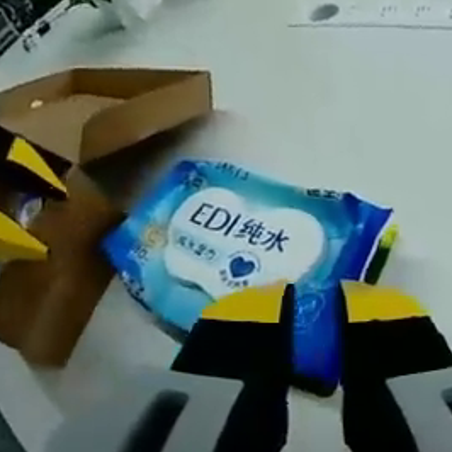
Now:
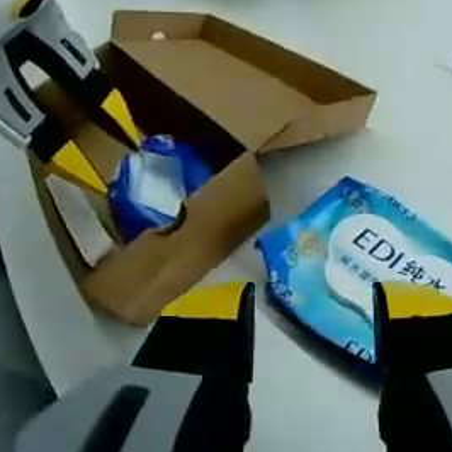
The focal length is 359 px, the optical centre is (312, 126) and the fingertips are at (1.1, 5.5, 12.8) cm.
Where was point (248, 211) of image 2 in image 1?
[100, 224]
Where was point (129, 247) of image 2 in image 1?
[2, 285]
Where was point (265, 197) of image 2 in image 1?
[118, 207]
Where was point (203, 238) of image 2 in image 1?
[71, 258]
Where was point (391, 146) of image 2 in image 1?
[244, 118]
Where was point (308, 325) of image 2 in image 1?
[163, 316]
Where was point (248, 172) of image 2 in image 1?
[82, 185]
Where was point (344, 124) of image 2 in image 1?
[182, 114]
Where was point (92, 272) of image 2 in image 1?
out of view
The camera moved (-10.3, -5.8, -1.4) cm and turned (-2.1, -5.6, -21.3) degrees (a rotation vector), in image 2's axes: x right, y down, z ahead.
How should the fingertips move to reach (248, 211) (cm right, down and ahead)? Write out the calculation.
Same point in image 1: (100, 224)
Lens distortion: too large to triangulate
Depth ≈ 27.1 cm
Right of the camera ≈ -5.0 cm
Down from the camera ≈ 6.7 cm
From the fingertips = (right, down, depth) - fingertips = (-5.0, 6.7, 27.1) - (1.1, 5.5, 12.8) = (-6.1, 1.2, 14.3) cm
Would closing now pinch that exact spot? no
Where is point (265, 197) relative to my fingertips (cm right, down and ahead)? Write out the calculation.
Same point in image 1: (118, 207)
Lens distortion: too large to triangulate
Depth ≈ 28.2 cm
Right of the camera ≈ -3.8 cm
Down from the camera ≈ 5.8 cm
From the fingertips = (right, down, depth) - fingertips = (-3.8, 5.8, 28.2) - (1.1, 5.5, 12.8) = (-4.9, 0.3, 15.4) cm
Would closing now pinch that exact spot? no
